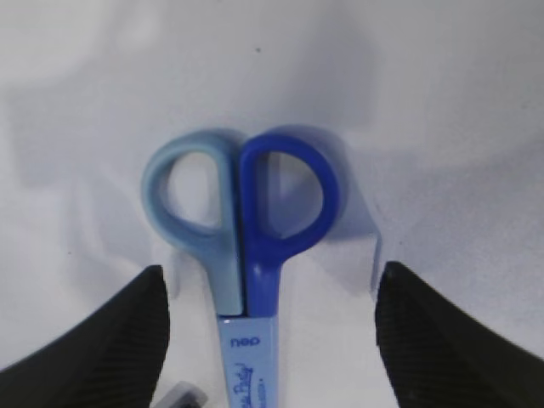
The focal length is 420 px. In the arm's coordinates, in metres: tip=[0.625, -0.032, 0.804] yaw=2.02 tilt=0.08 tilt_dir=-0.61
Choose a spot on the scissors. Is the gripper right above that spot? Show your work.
Scissors: pixel (247, 221)
Where the gripper would land: (269, 275)
Offset right in the image ≈ -0.006 m
Offset up in the image ≈ 0.020 m
Image right, in the arm's axes = (cos(yaw), sin(yaw)) = (cos(2.02), sin(2.02)) = (-0.434, 0.901)
Image up, in the arm's axes = (-sin(yaw), cos(yaw)) = (-0.901, -0.434)
Move = offset right × image right + offset up × image up = -0.006 × (-0.434, 0.901) + 0.020 × (-0.901, -0.434) = (-0.015, -0.014) m
Goal = tip + move = (0.625, -0.032) + (-0.015, -0.014) = (0.610, -0.046) m
Distance to move = √((-0.015)² + (-0.014)²) = 0.021 m
Lined up (within 0.02 m)? 0.021 ≥ 0.02, so no
